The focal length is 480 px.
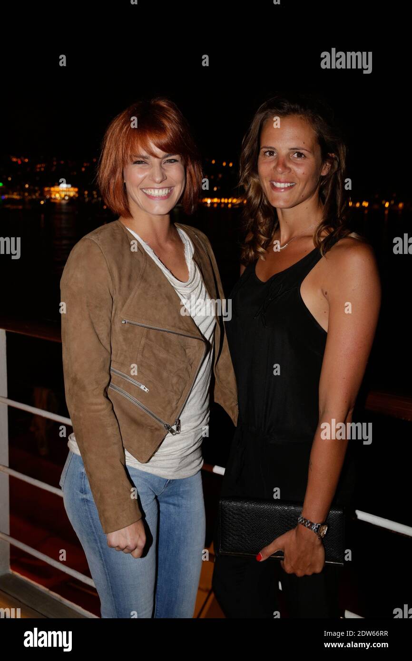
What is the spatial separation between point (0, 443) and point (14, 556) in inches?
161

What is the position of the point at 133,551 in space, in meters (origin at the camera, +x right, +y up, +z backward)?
(-0.21, -0.64, -1.39)

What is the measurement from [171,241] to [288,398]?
2.23 feet

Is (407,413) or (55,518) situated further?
(55,518)

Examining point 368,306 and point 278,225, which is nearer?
point 368,306

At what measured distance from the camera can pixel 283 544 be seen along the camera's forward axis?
1.45m

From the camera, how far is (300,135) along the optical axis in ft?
5.10

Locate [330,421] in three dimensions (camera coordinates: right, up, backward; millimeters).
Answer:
(346, -252, -1337)

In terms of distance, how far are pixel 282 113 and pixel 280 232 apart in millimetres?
387

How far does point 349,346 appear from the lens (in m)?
1.29

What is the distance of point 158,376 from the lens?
4.78ft

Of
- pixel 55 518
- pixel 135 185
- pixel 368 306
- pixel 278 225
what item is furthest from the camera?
pixel 55 518

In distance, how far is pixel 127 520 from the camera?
1351 mm

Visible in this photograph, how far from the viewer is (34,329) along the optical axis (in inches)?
85.1

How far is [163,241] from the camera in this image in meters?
1.66

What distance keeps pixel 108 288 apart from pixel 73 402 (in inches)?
13.0

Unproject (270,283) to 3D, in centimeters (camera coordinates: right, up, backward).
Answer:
(21, 15, -155)

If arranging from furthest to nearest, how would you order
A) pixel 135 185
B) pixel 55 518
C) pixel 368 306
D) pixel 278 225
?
pixel 55 518 → pixel 278 225 → pixel 135 185 → pixel 368 306

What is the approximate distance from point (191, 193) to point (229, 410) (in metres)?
0.83

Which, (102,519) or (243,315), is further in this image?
(243,315)

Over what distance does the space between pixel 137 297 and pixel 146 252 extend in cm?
17

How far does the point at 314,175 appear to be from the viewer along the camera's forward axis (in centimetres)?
157

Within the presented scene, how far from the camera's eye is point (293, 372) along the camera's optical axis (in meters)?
1.47
